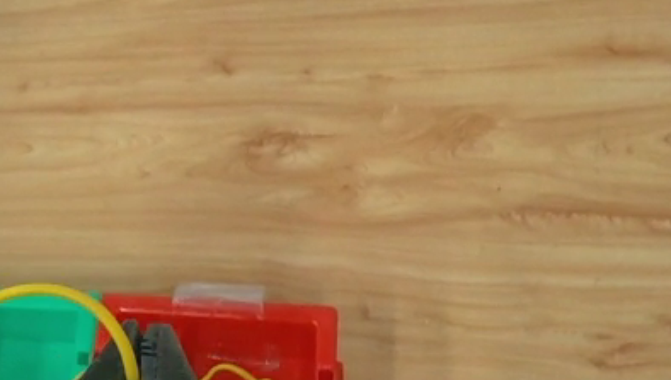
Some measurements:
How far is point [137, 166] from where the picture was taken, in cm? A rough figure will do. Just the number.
48

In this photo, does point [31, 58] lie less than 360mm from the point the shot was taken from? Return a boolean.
false

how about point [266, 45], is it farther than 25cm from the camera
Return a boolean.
true

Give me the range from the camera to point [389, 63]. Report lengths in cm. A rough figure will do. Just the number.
50

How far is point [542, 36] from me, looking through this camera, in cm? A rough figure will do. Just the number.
51

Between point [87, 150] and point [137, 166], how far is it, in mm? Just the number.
39

